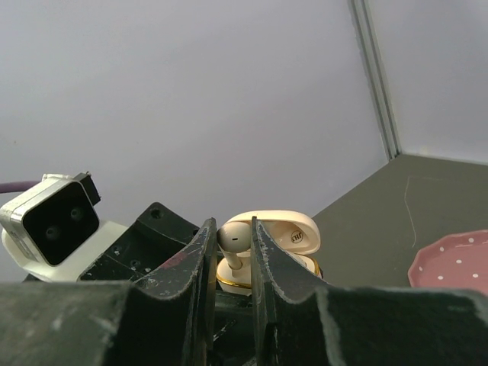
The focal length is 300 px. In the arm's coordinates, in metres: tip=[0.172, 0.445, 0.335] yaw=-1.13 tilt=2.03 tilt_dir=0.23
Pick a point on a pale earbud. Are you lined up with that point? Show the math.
Pale earbud: at (234, 234)
Going straight down, the gripper lands at: (236, 226)
Error right in the image ≈ -0.002 m
Error up in the image ≈ -0.002 m
Image right, in the arm's axes = (cos(yaw), sin(yaw)) = (cos(-1.13), sin(-1.13)) = (0.427, -0.904)
Image up, in the arm's axes = (-sin(yaw), cos(yaw)) = (0.904, 0.427)
Move = error right × image right + error up × image up = -0.002 × (0.427, -0.904) + (-0.002) × (0.904, 0.427) = (-0.003, 0.001) m
New position = tip + move = (0.172, 0.445) + (-0.003, 0.001) = (0.169, 0.446) m
Distance to move = √((-0.003)² + 0.001²) = 0.003 m
Lined up (within 0.02 m)? 0.003 < 0.02, so yes
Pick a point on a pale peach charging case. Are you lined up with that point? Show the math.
Pale peach charging case: at (295, 232)
Going straight down, the gripper lands at: (236, 226)
Error right in the image ≈ 0.026 m
Error up in the image ≈ 0.001 m
Image right, in the arm's axes = (cos(yaw), sin(yaw)) = (cos(-1.13), sin(-1.13)) = (0.427, -0.904)
Image up, in the arm's axes = (-sin(yaw), cos(yaw)) = (0.904, 0.427)
Move = error right × image right + error up × image up = 0.026 × (0.427, -0.904) + 0.001 × (0.904, 0.427) = (0.012, -0.023) m
New position = tip + move = (0.172, 0.445) + (0.012, -0.023) = (0.184, 0.422) m
Distance to move = √(0.012² + (-0.023)²) = 0.026 m
Lined up (within 0.02 m)? 0.026 ≥ 0.02, so no
